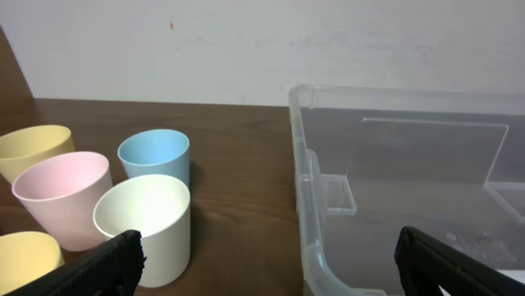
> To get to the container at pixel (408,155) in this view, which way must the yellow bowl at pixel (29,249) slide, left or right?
Right.
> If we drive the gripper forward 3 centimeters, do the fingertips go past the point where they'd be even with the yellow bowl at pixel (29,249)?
No.
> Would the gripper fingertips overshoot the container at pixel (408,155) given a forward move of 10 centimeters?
No.
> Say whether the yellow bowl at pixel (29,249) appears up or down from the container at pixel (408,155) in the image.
Down.
